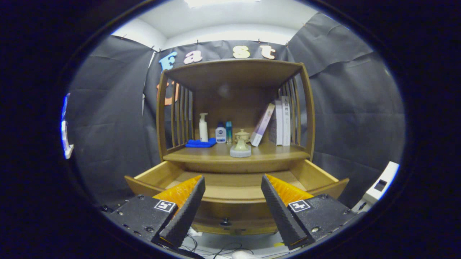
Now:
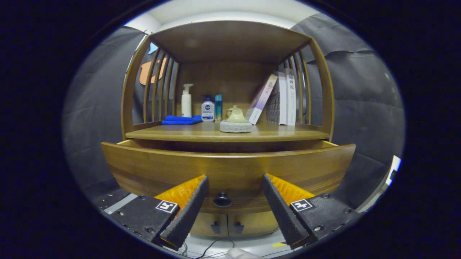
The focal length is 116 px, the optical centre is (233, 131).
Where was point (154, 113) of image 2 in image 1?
[179, 138]
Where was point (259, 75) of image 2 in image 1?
[262, 99]
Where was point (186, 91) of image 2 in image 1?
[202, 119]
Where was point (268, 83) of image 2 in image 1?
[267, 113]
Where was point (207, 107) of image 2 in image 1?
[220, 132]
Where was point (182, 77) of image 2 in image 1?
[197, 103]
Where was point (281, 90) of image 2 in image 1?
[277, 117]
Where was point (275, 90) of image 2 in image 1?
[273, 117]
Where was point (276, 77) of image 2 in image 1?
[274, 106]
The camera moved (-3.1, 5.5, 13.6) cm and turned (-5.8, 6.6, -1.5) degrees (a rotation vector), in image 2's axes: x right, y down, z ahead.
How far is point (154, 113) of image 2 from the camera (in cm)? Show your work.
Match in image 1: (179, 138)
Lens distortion: too large to triangulate
Depth ≈ 33.9 cm
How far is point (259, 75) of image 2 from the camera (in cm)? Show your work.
Match in image 1: (262, 99)
Lens distortion: too large to triangulate
Depth ≈ 52.4 cm
